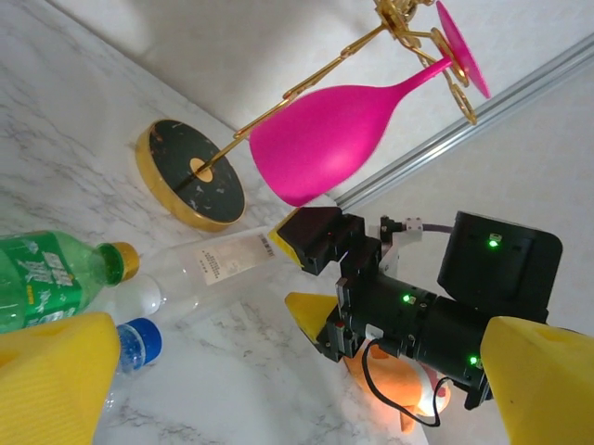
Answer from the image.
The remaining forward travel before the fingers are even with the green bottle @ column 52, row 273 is 0.09 metres.
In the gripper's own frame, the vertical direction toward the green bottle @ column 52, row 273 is down.
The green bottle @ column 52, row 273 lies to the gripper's left.
